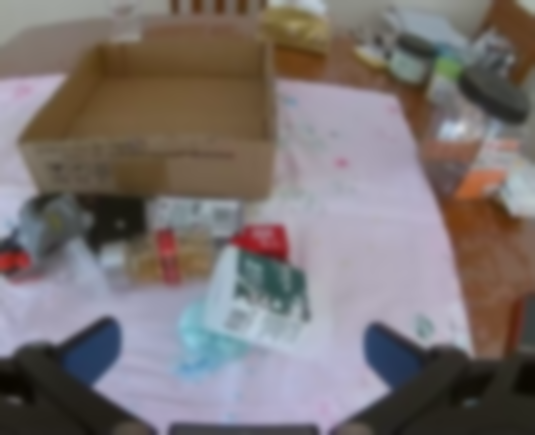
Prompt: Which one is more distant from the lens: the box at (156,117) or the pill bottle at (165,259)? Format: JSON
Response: {"result": "box"}

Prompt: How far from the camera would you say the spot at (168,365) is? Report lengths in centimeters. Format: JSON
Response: {"result_cm": 26.6}

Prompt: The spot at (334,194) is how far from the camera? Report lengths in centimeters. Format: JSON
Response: {"result_cm": 40.4}

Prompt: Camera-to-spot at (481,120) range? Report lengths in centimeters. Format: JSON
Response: {"result_cm": 34.4}

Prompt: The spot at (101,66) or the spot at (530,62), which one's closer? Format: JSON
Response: {"result": "spot at (101,66)"}

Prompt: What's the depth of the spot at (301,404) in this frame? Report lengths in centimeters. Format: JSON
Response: {"result_cm": 25.8}

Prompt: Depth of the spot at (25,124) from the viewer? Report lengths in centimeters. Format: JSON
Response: {"result_cm": 43.8}

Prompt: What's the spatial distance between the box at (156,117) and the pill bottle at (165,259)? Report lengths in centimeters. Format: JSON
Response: {"result_cm": 23.5}

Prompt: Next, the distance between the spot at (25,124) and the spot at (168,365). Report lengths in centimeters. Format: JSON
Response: {"result_cm": 40.1}

